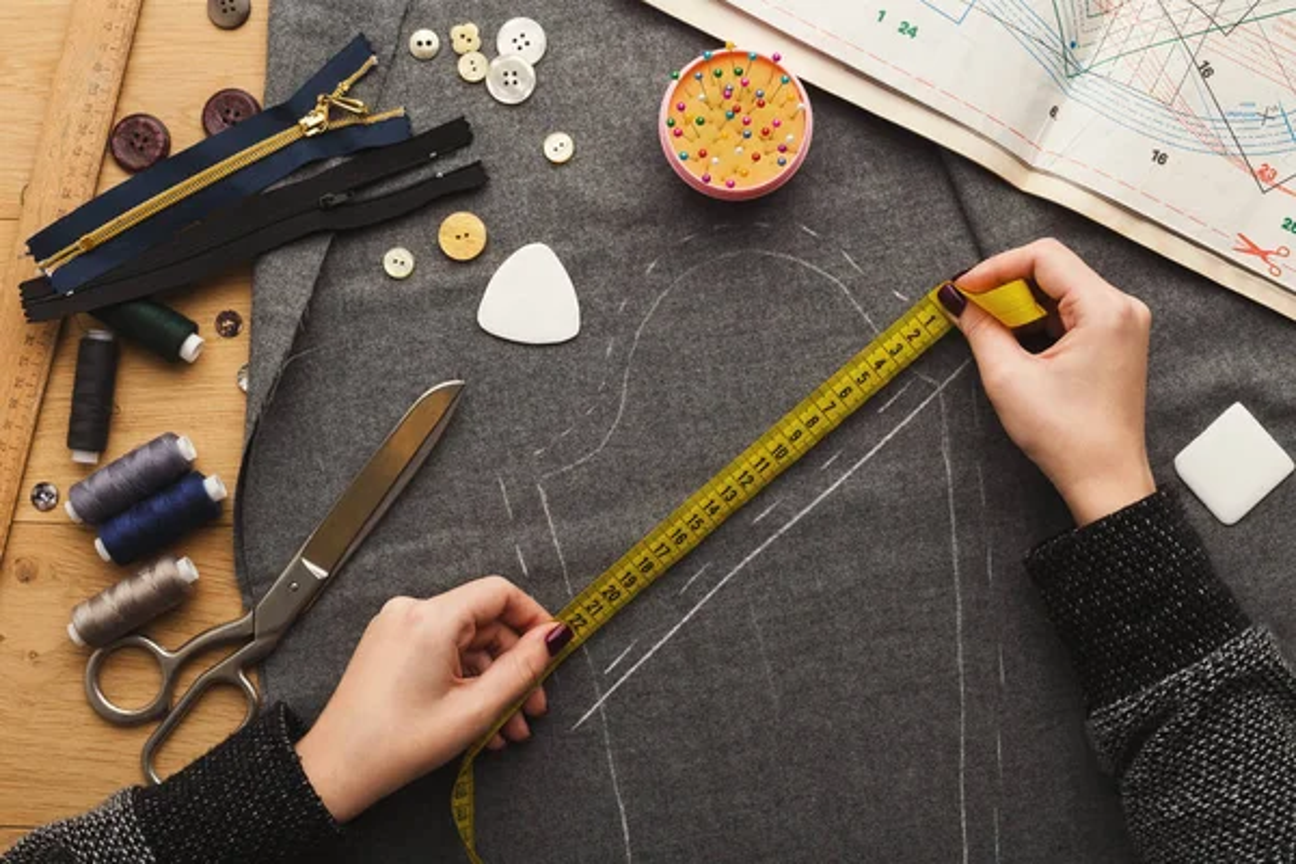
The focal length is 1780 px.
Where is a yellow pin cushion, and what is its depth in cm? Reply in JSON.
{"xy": [735, 124], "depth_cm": 79.5}
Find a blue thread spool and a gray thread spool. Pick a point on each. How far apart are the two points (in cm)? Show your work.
Blue thread spool: at (160, 519), depth ≈ 78.3 cm
Gray thread spool: at (130, 478), depth ≈ 78.6 cm
Difference across the image ≈ 2.3 cm
Depth difference = 78.6 - 78.3 = 0.3 cm
Distance = √(difference across the image² + depth difference²) = √(2.3² + 0.3²) = 2.3 cm
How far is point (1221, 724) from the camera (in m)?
0.741
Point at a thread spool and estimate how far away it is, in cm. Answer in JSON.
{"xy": [91, 396], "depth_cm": 79.5}
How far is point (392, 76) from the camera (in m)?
0.810
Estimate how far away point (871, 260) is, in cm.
81.0
